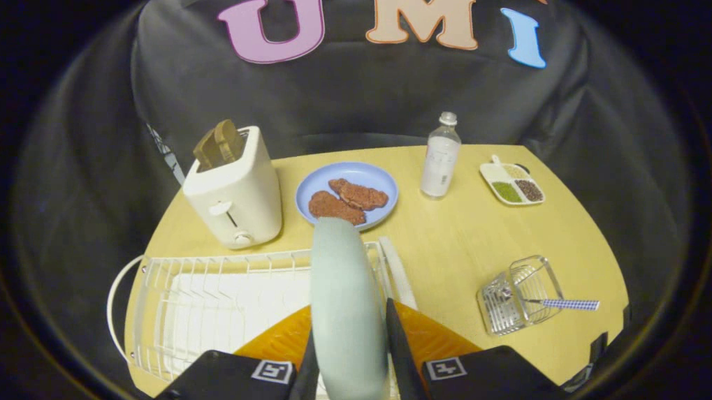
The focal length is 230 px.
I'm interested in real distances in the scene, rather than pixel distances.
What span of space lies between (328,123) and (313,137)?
75 millimetres

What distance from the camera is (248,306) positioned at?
0.277 metres

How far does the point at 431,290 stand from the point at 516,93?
2.442ft

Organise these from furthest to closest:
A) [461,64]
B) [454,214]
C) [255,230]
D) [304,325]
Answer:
[461,64] > [454,214] > [255,230] > [304,325]

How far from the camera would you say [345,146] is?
73.7cm

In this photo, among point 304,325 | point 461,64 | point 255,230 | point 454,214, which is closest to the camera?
point 304,325

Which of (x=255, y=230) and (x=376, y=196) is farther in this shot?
(x=376, y=196)

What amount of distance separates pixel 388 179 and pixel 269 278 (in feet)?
1.026

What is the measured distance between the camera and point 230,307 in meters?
0.275

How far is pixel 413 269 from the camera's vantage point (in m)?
0.330

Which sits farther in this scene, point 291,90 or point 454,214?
point 291,90

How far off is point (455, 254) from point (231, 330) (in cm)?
38.3

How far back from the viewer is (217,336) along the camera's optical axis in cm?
23.6

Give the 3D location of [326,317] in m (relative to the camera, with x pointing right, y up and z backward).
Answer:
(-0.011, -0.051, -0.076)

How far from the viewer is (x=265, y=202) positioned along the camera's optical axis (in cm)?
32.2

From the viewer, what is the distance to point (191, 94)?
1.576 ft

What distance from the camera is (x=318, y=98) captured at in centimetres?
59.9

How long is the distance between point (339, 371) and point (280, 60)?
27.18 inches

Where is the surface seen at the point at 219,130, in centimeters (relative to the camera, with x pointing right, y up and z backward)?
(-21.9, 13.3, -30.7)

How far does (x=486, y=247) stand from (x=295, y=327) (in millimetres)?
366

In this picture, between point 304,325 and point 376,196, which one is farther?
point 376,196

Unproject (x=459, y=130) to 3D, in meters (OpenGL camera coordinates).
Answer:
(0.340, 0.271, -0.672)

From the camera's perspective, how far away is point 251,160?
0.979 feet
